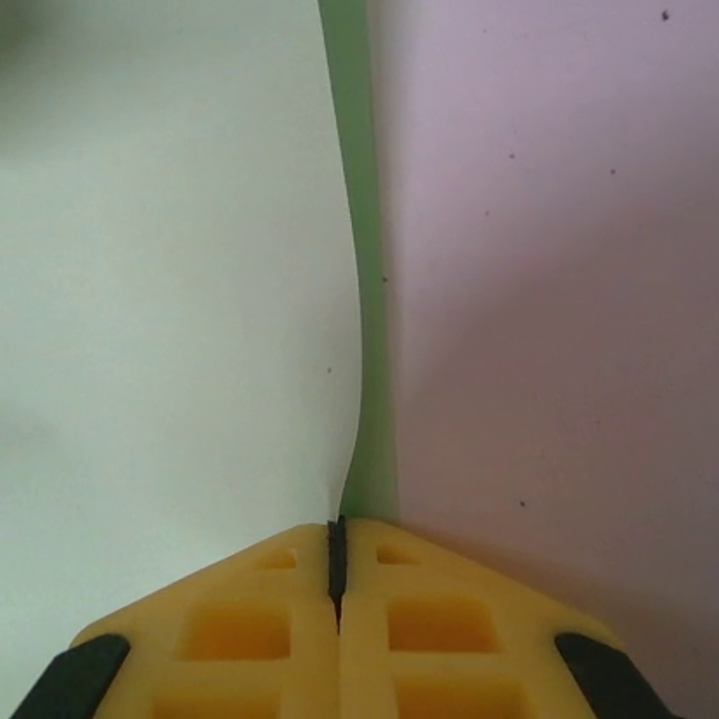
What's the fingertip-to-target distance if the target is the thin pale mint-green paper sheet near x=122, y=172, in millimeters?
Around 68 mm to the thin pale mint-green paper sheet near x=122, y=172.

